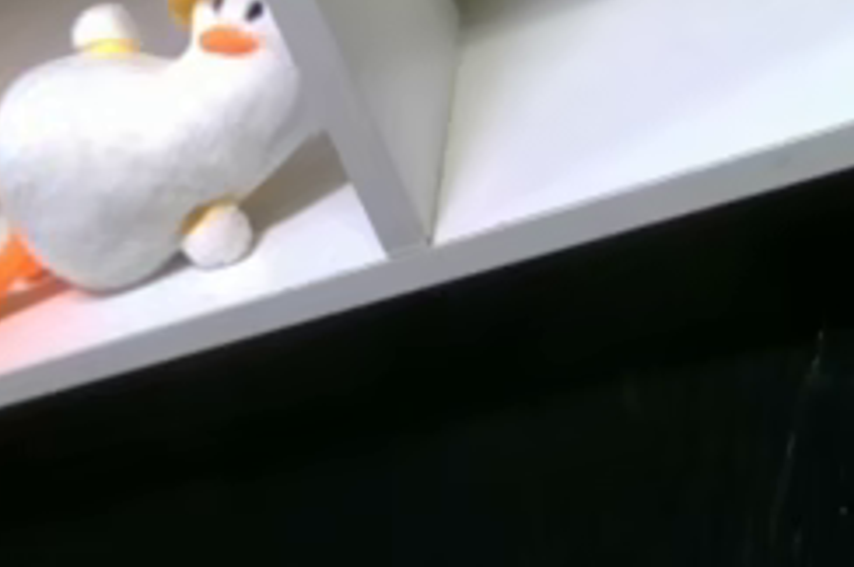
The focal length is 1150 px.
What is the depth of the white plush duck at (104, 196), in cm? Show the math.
Physical size ≈ 7.4 cm
Opposite edges: (46, 63), (140, 278)
Apparent size = √((140 − 46)² + (278 − 63)²) = 235 px
Distance = focal length × physical size ÷ apparent size = 1150 × 7.4 ÷ 235 = 36.2 cm
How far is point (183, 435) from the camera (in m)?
0.460
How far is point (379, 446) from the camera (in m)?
0.396
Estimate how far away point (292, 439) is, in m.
0.423
